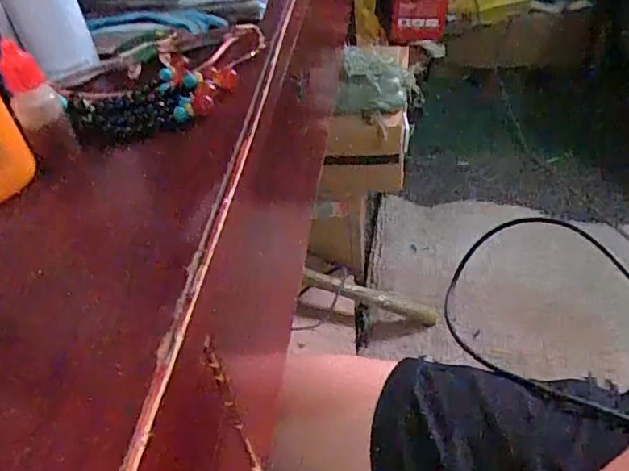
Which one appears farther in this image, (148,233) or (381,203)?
(381,203)

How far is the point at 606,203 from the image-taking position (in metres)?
1.27

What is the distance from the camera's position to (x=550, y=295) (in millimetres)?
1115

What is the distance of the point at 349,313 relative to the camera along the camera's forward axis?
1.04 metres

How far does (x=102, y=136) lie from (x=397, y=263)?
96.8 cm

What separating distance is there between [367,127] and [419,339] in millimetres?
421

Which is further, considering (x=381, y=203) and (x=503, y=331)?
(x=381, y=203)

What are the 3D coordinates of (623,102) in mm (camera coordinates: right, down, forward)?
(619, -266, 1149)

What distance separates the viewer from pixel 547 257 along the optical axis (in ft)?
3.73

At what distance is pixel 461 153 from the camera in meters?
1.36

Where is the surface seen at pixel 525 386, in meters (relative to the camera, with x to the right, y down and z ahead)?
(0.157, 0.113, 0.428)

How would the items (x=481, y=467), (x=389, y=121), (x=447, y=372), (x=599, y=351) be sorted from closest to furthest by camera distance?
(x=481, y=467) → (x=447, y=372) → (x=389, y=121) → (x=599, y=351)

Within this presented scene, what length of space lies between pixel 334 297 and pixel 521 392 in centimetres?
59.9

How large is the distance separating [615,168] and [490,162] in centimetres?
28.5

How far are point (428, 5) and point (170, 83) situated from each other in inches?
51.48

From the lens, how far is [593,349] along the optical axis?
103.2 centimetres

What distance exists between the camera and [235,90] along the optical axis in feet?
1.04

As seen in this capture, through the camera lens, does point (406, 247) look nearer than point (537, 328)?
No

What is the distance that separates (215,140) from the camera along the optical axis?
0.30 m

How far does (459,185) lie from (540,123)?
0.780ft

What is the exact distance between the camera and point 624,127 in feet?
4.00

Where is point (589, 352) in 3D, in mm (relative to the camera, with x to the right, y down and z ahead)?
(492, 209, 1028)

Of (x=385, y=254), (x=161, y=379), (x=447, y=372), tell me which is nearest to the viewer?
(x=161, y=379)
